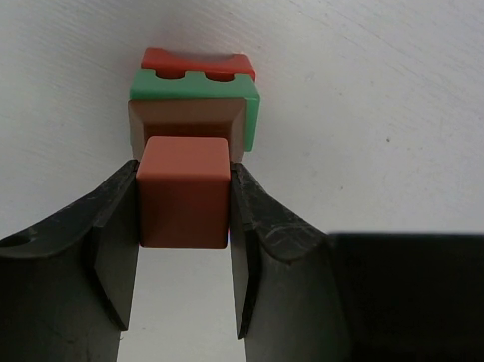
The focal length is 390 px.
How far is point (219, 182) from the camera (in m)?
0.127
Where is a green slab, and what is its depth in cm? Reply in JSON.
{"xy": [149, 87], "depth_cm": 17.5}
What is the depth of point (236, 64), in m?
0.210
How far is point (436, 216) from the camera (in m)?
0.291
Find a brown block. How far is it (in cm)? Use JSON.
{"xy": [209, 117], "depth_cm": 16.2}
